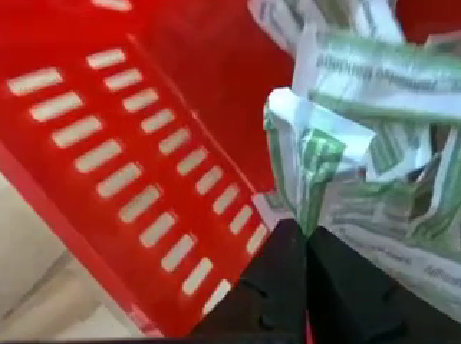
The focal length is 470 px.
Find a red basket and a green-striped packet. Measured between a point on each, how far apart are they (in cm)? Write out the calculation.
Red basket: at (95, 58), depth ~ 12.0 cm
Green-striped packet: at (318, 142), depth ~ 10.4 cm
Offset across the image ~ 6.0 cm
Depth offset = 12.0 - 10.4 = 1.6 cm
Straight-line distance = sqrt(offset across the image**2 + depth offset**2) = sqrt(6.0**2 + 1.6**2) = 6.2 cm
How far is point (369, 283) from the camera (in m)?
0.075
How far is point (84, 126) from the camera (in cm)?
10.6
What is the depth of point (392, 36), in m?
0.100
